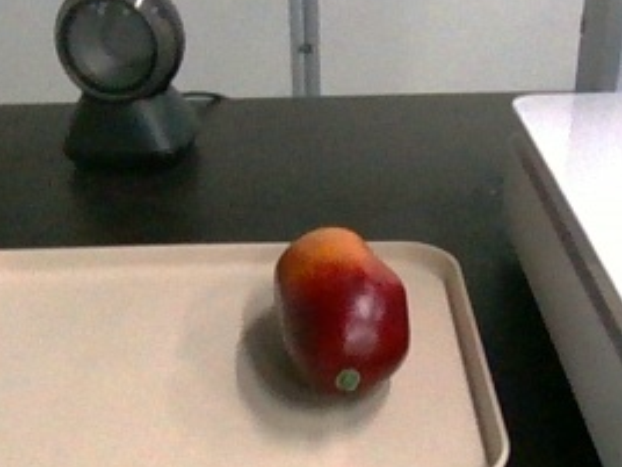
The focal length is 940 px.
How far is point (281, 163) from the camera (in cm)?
70.8
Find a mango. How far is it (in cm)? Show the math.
Pixel: (342, 314)
Edges: (282, 320), (408, 299)
Apparent size = √((408 - 282)² + (320 - 299)²) = 128 px
True size ≈ 5.9 cm
Depth = focal length × true size / apparent size = 940 × 5.9 / 128 = 43.3 cm
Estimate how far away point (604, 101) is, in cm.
53.7
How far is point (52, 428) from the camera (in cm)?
43.1
